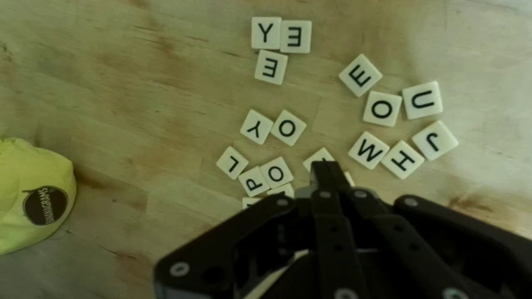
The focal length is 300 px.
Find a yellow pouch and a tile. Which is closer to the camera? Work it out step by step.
Yellow pouch: pixel (38, 181), depth ≈ 23.5 cm
Tile: pixel (434, 140), depth ≈ 18.0 cm
Compare the depths: 18.0 < 23.5
Closer to the camera: tile
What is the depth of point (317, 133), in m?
0.203
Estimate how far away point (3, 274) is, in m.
0.352
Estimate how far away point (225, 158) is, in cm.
22.3
